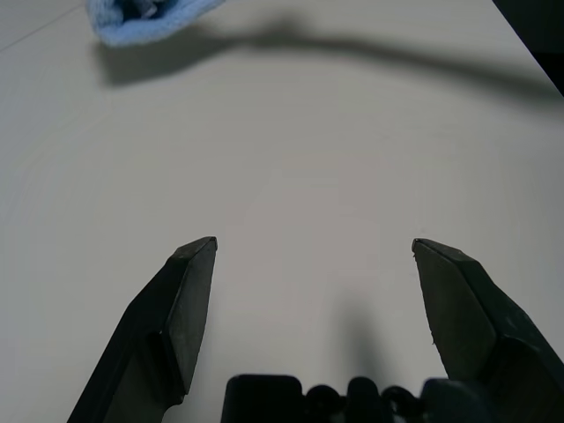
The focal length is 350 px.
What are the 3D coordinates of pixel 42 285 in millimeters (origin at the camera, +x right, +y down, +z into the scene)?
(-133, 40, 193)

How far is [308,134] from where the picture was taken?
0.288 metres

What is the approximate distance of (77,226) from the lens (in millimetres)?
222

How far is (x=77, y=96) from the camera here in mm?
330

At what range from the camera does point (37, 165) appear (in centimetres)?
26.3

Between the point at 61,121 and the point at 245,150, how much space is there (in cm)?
16.8

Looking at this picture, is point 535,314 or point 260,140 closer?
point 535,314

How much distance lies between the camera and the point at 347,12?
0.467m

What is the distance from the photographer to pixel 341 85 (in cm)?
34.3

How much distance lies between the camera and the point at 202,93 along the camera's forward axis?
0.331 m

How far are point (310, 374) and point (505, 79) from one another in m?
0.349

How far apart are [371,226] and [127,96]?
0.847 feet

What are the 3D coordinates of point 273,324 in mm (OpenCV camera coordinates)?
(-4, 57, 180)

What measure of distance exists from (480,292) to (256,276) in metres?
0.130

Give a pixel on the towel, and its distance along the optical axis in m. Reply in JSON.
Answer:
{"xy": [145, 18], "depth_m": 0.316}

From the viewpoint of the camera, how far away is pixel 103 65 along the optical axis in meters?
0.370

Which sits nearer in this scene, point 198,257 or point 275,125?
point 198,257

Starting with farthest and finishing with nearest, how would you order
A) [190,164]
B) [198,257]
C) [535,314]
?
[190,164]
[535,314]
[198,257]
